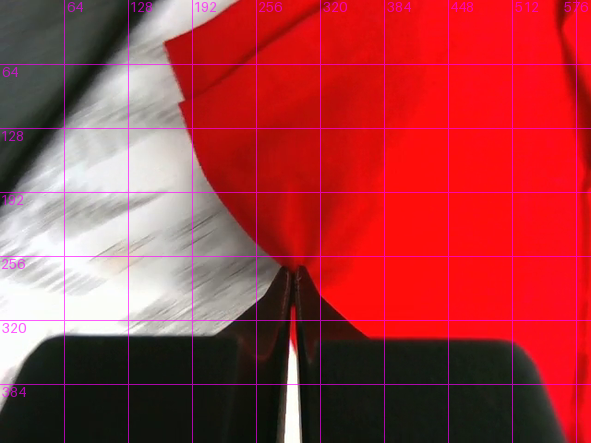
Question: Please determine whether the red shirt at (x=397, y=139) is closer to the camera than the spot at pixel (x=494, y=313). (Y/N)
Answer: Y

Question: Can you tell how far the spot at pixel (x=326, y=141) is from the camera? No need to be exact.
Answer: 0.13 m

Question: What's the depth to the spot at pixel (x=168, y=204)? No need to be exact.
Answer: 0.13 m

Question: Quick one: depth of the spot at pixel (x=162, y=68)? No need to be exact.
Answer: 0.11 m

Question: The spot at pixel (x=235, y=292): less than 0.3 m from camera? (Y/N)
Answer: Y

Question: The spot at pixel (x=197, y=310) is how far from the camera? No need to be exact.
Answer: 0.15 m

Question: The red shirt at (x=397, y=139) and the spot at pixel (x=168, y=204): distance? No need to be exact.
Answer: 0.09 m

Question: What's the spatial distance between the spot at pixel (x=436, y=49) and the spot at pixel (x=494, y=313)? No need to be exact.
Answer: 0.14 m

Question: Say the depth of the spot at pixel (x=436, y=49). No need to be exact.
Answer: 0.13 m

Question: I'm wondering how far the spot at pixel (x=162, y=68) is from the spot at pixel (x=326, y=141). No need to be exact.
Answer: 0.06 m

